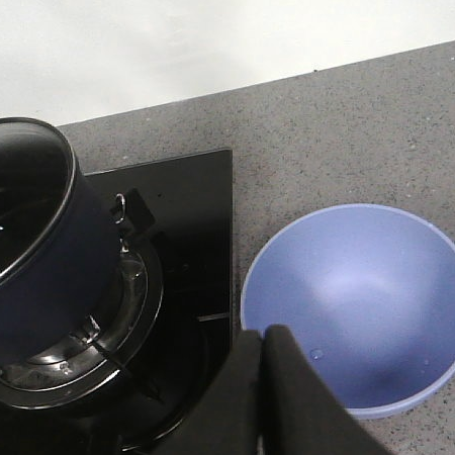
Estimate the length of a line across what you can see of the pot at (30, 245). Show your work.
True size ≈ 17.1 cm
Edges: (29, 119), (29, 356)
Size in pixels = 356 - 119 = 237 px
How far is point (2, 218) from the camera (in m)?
0.316
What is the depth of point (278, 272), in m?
0.374
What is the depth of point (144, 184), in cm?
52.0
